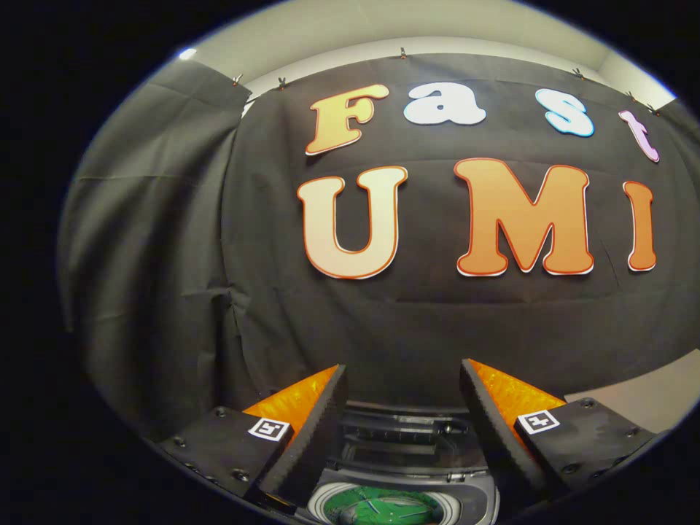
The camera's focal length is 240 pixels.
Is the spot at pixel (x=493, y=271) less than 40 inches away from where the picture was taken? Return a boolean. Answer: True
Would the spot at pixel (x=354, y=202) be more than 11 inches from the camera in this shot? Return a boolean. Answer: True
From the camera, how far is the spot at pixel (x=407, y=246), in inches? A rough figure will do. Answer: Around 21 inches.
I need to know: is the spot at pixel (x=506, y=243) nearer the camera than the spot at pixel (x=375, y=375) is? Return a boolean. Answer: True
